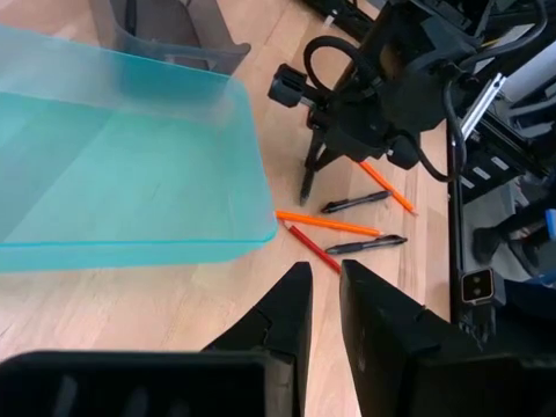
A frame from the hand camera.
Which is the far one, point column 419, row 272 or point column 185, row 338? Answer: point column 419, row 272
how far away is point column 419, row 272 from point column 161, row 344
[cm] Answer: 34.5
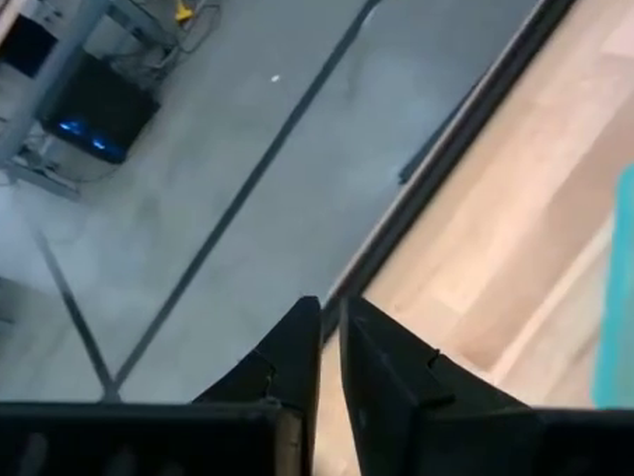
Which is the far one, point column 356, row 98 or point column 203, row 49? Answer: point column 203, row 49
how far away is point column 101, row 318 from point column 498, row 196
[cm] Answer: 222.8
